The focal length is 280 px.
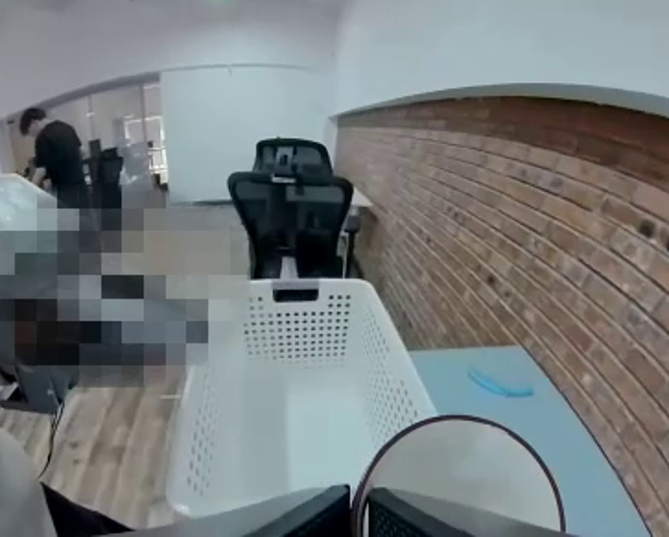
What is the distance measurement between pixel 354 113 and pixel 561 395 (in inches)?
128.81

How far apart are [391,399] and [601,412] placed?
1.759 feet

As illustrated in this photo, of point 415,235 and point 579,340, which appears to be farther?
point 415,235

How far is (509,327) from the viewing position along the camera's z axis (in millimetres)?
756

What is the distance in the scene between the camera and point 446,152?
1219mm

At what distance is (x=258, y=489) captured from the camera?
1.081 feet

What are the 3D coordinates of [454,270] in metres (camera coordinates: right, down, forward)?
(0.492, -0.009, 1.109)

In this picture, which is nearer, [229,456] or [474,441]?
[474,441]

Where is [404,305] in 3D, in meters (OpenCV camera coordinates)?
(0.409, 0.206, 1.592)

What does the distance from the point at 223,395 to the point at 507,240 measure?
889mm

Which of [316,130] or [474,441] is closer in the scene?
[474,441]

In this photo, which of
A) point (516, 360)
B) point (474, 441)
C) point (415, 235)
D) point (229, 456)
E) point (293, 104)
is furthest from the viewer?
point (293, 104)

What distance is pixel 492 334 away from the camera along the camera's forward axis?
826mm

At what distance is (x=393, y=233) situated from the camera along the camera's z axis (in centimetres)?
182.3

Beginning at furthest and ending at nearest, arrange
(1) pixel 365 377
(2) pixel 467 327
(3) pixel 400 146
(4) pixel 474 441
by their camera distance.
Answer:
(3) pixel 400 146
(2) pixel 467 327
(1) pixel 365 377
(4) pixel 474 441

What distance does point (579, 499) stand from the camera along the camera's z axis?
0.911ft

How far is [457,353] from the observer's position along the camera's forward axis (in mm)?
636

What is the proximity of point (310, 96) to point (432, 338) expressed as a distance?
392.1 cm

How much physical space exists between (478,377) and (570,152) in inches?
24.91

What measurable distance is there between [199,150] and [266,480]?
179.59 inches

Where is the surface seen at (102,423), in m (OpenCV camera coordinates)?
(-1.234, 0.695, 1.063)

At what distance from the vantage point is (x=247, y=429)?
1.389 ft

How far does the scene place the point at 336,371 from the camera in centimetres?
54.1
